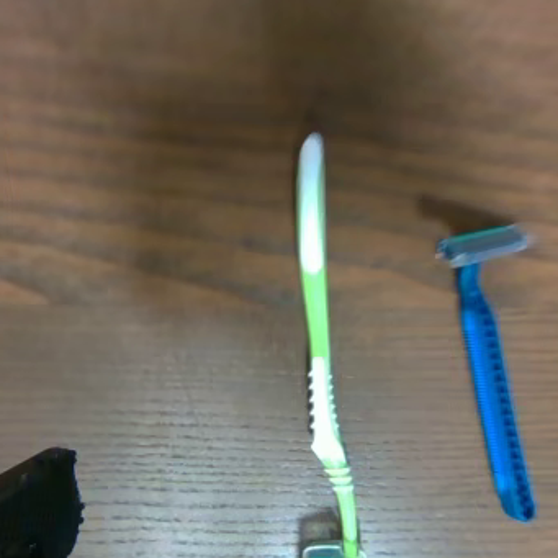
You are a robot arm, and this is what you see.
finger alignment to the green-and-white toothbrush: right: 8 millimetres, then down: 109 millimetres
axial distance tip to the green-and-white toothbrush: 65 millimetres
